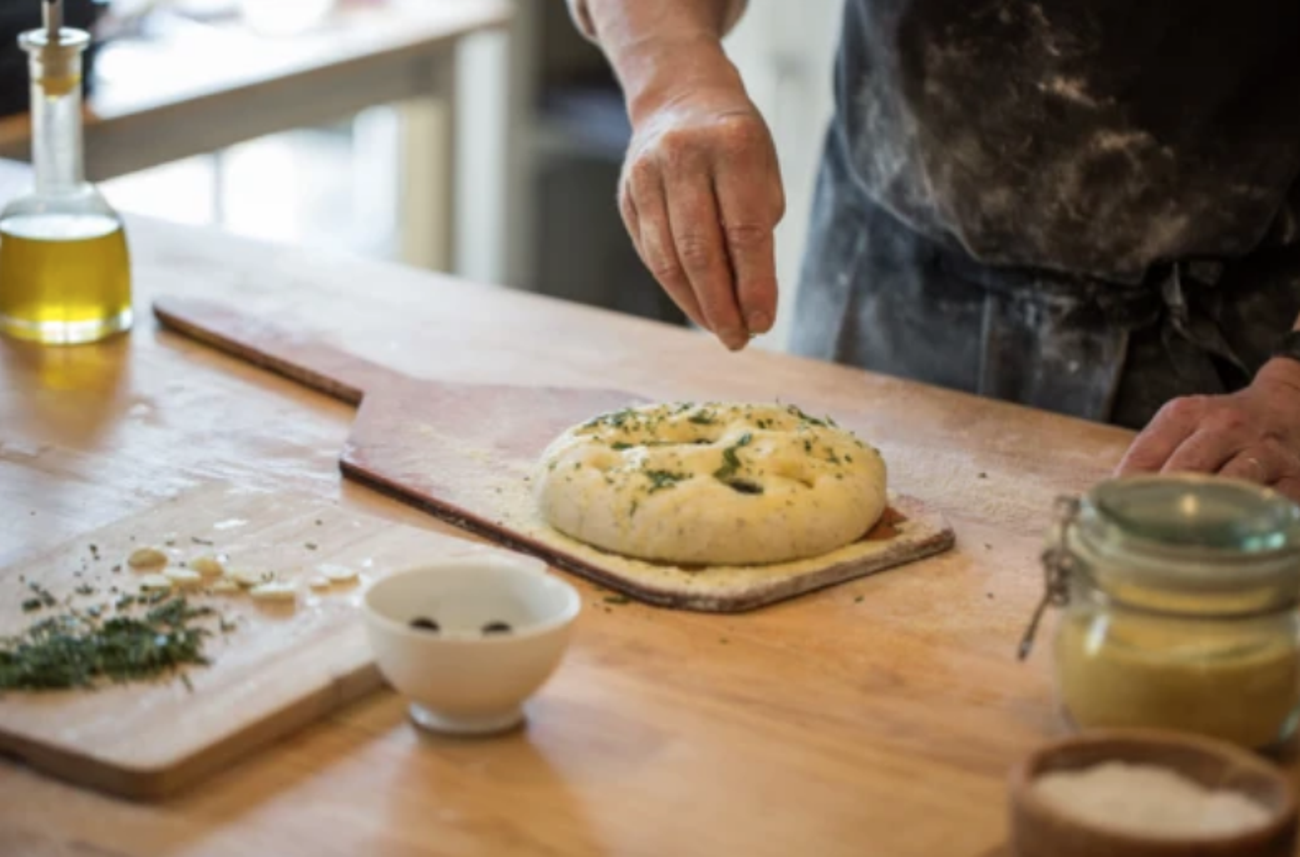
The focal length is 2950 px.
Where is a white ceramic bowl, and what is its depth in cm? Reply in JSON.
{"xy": [460, 641], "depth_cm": 145.8}
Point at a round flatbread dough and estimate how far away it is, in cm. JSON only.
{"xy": [711, 485], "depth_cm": 170.4}
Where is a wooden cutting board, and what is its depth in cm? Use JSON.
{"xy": [503, 449], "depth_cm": 186.5}
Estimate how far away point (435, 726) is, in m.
1.512
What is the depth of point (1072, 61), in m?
2.036
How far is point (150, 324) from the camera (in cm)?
209.9
